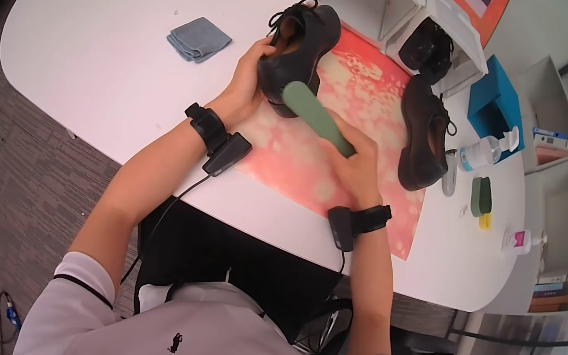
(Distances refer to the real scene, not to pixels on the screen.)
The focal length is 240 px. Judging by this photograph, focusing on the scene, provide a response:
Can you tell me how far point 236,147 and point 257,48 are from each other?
144 millimetres

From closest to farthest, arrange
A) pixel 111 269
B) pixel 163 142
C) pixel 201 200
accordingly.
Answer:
1. pixel 111 269
2. pixel 163 142
3. pixel 201 200

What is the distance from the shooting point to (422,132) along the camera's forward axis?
40.6 centimetres

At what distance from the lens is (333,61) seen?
1.491 ft

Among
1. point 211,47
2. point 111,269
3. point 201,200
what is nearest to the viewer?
point 111,269

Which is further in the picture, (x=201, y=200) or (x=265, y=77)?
(x=201, y=200)

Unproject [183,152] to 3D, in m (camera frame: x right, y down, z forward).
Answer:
(-0.129, -0.031, 0.289)

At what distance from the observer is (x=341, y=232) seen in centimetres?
36.0

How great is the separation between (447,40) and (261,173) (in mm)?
640

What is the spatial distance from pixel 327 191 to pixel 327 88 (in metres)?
0.201

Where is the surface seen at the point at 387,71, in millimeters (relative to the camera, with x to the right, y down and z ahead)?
(255, -249, 505)

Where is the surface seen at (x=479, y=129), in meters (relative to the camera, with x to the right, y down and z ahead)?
(0.628, -0.142, 0.569)

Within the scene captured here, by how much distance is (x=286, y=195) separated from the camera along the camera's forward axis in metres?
0.367

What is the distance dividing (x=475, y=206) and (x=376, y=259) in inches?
16.27

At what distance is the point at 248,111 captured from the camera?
0.345 m

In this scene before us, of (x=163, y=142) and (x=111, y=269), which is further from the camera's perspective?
(x=163, y=142)

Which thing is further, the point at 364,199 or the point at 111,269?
the point at 364,199

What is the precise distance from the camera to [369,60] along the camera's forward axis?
493mm

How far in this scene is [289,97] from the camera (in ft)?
0.933

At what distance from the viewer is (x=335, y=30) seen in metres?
0.364

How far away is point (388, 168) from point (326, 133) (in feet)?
0.632

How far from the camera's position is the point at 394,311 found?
3.592 ft

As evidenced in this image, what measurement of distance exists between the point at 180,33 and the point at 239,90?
0.199m
